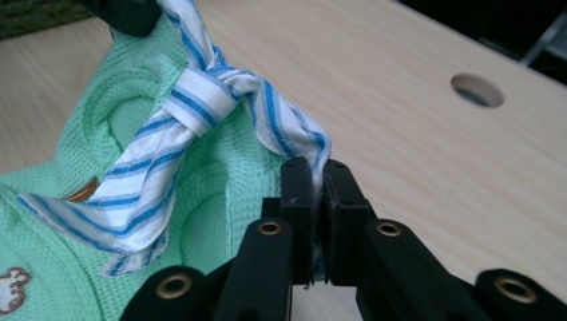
[request] Is the knot over 4 cm across?
[reply] No
[request] Assuming the knot stays put, should the striped cloth at (119, 221) be carried down or up in the picture to reach it?
[reply] up
[request] Tell me which way the striped cloth at (119, 221) should move sideways to be centred in the frame.
[reply] right
